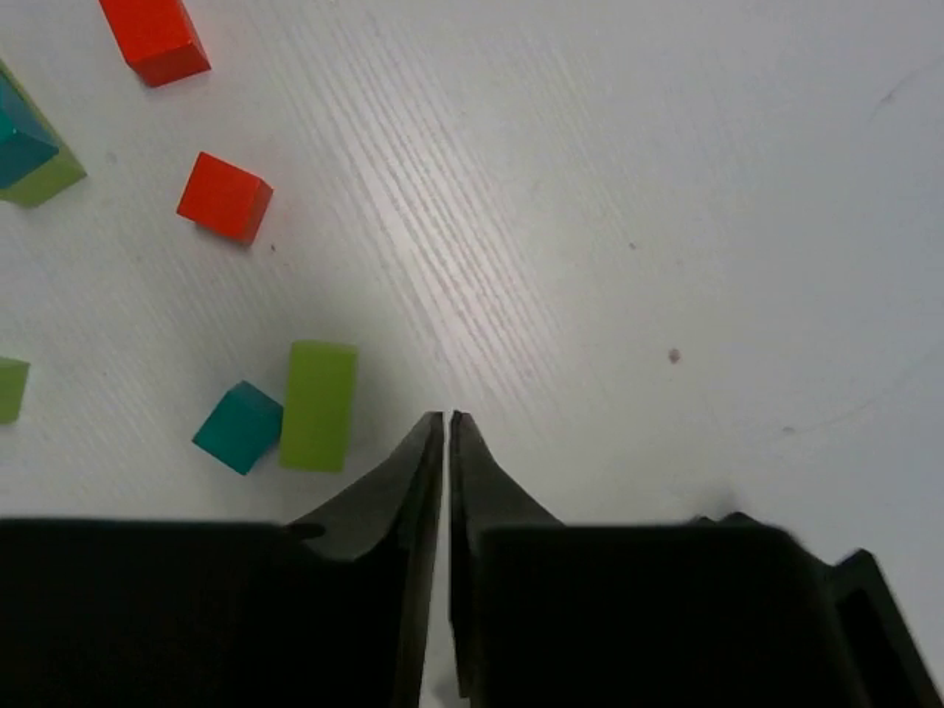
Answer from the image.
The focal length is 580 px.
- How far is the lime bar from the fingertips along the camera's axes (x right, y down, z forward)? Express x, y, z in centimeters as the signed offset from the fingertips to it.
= (-5.3, 0.1, 7.8)
